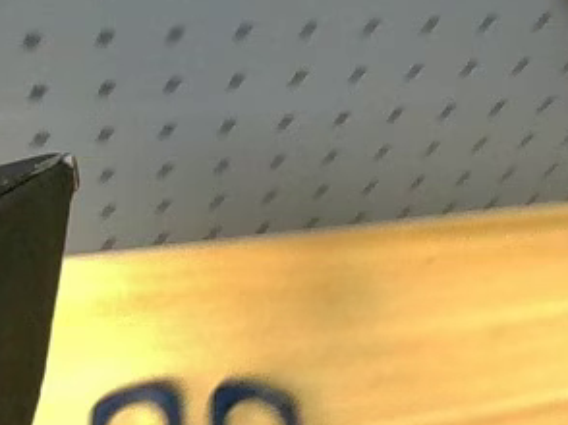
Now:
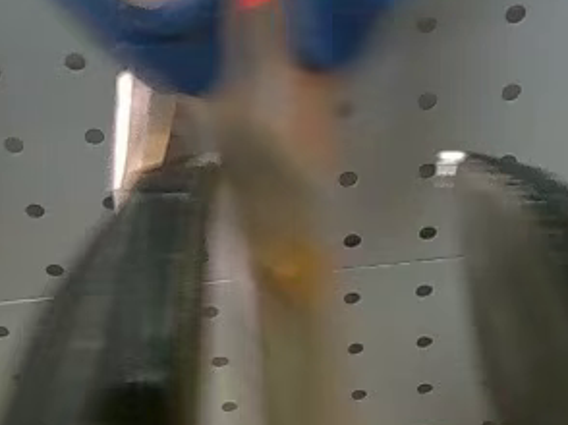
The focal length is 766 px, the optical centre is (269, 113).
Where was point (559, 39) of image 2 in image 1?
out of view
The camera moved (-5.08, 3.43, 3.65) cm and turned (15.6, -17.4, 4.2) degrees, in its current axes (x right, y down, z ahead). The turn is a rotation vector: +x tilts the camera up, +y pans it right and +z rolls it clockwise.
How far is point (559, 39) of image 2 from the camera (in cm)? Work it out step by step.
In image 1: out of view, so can't triangulate
Depth: about 22.5 cm
